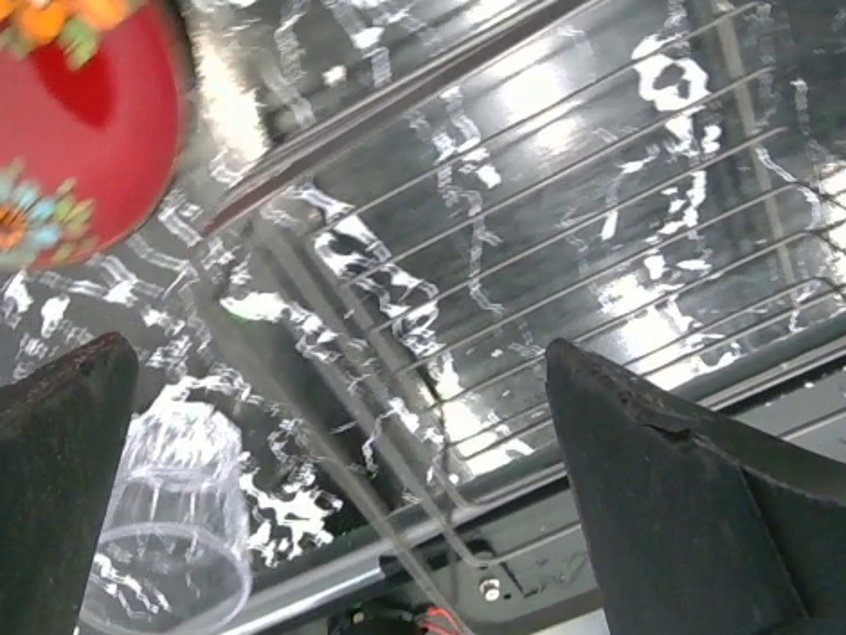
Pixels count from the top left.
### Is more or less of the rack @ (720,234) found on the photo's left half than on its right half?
less

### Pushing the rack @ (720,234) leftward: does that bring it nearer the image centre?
yes

